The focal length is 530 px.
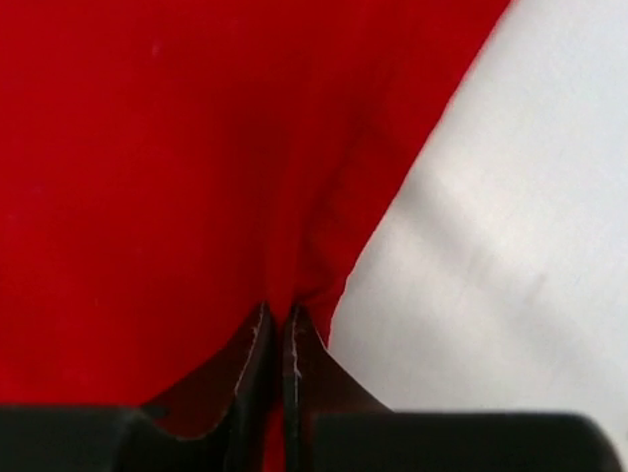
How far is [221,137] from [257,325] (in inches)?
2.01

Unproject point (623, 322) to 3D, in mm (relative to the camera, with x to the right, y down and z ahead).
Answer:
(87, 24, 147)

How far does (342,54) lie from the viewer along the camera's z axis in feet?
0.440

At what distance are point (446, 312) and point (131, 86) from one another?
10.4 cm

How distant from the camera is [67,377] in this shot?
14.7 cm

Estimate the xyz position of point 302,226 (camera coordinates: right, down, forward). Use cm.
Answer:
(-0.3, -0.2, 14.2)

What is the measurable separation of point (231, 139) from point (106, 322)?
6.3cm

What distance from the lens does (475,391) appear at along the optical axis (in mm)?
151

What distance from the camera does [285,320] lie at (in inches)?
5.13

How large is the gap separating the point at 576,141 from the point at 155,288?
120 millimetres

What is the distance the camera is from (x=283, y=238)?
0.467 feet

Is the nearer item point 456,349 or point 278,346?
point 278,346

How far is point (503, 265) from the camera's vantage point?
14.4 centimetres

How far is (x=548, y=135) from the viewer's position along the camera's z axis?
0.138 meters

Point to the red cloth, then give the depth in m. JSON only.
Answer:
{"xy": [116, 133], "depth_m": 0.138}

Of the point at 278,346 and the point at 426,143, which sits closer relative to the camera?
the point at 278,346

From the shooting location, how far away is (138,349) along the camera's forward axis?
148mm
